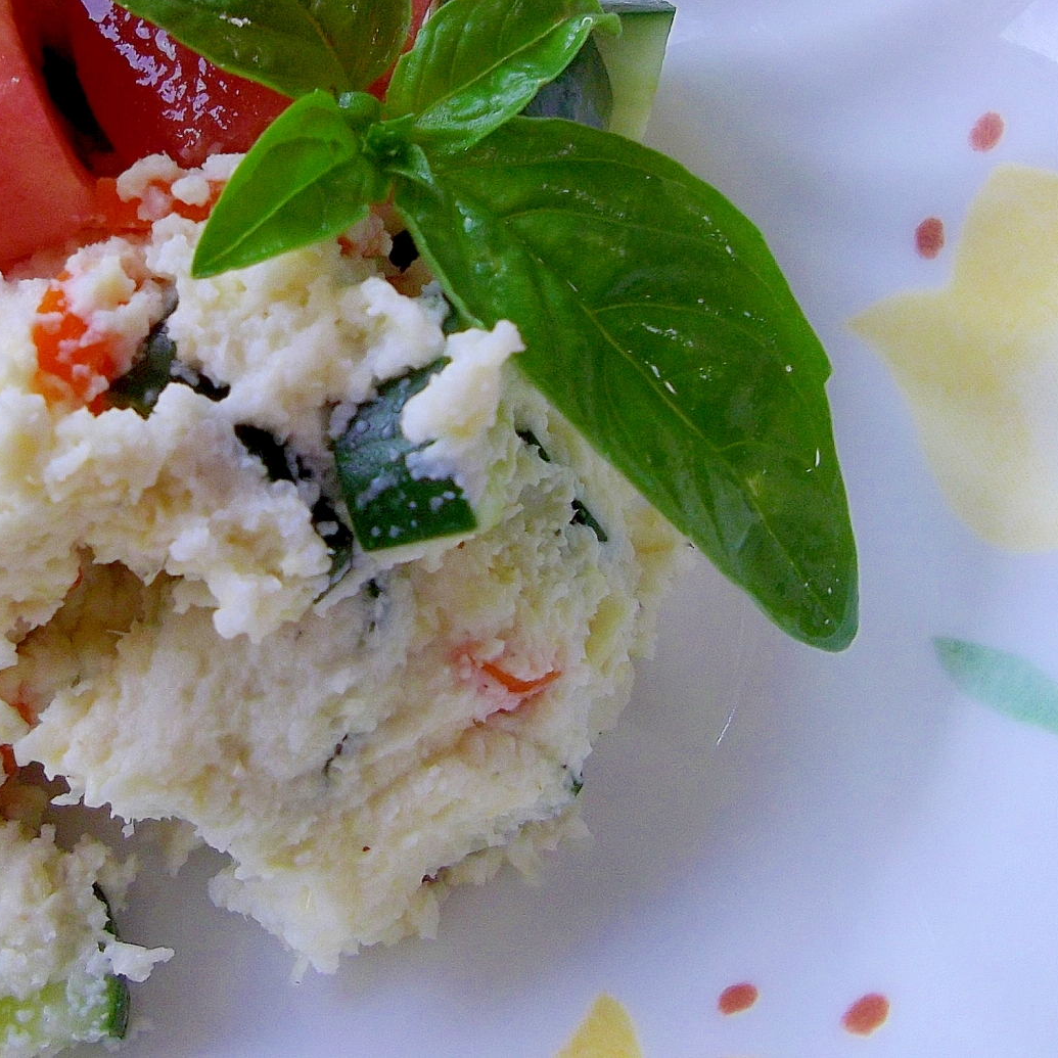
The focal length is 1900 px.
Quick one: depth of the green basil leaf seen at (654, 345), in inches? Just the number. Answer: 6.8
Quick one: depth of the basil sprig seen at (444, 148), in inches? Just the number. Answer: 7.1
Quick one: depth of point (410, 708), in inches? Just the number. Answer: 7.3
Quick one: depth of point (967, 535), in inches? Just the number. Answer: 7.9
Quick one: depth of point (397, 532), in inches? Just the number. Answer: 6.7
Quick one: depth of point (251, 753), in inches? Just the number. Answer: 7.3
